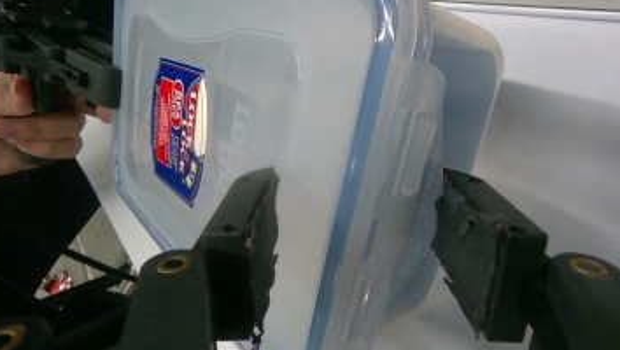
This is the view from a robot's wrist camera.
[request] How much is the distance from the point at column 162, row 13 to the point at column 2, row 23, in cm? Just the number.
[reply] 12.9
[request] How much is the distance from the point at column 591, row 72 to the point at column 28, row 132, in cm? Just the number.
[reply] 34.6
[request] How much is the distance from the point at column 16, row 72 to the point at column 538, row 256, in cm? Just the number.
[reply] 28.3
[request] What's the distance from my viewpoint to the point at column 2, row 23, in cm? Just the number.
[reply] 23.3
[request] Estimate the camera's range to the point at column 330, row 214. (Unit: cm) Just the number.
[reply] 8.5
